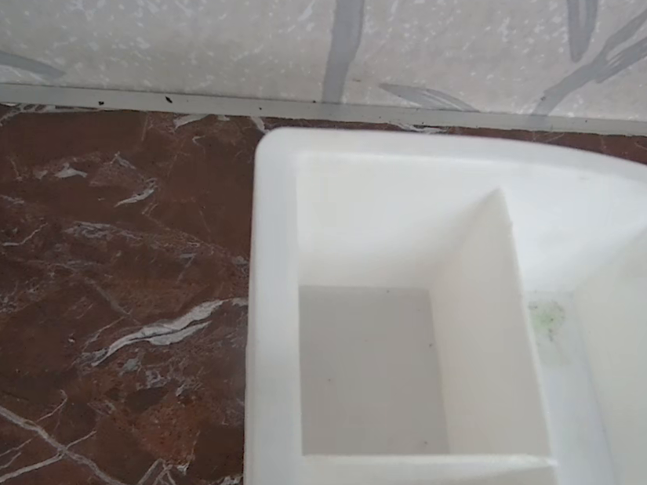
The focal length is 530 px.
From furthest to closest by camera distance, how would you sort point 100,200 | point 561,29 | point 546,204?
point 561,29, point 100,200, point 546,204

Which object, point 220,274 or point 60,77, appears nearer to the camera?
point 220,274

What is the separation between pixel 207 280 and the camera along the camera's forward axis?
0.394 m

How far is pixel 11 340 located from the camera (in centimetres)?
35.0

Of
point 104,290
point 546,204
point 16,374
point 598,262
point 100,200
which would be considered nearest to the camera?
point 546,204

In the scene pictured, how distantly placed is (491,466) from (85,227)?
1.175 ft

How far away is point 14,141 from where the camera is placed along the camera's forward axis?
427mm

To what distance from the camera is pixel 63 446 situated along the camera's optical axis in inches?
12.72

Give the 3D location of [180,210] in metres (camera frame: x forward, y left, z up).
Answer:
(0.419, 0.116, 0.022)

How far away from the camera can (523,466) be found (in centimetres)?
13.0

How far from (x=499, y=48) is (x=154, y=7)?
0.952 feet

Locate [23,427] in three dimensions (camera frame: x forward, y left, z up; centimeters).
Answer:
(32.5, 19.9, -11.5)

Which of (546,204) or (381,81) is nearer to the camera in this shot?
(546,204)

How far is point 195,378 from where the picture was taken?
0.358m

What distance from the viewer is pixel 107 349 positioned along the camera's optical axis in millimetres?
358

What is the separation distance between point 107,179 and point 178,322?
13.3 centimetres

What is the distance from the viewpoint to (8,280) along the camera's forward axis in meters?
0.370

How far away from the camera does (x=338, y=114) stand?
49.8 cm

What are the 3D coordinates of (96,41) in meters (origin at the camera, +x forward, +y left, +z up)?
(0.450, 0.194, 0.157)

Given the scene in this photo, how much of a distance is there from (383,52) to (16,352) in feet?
1.215

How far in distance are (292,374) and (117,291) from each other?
0.316 m

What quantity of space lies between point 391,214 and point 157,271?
0.275 metres
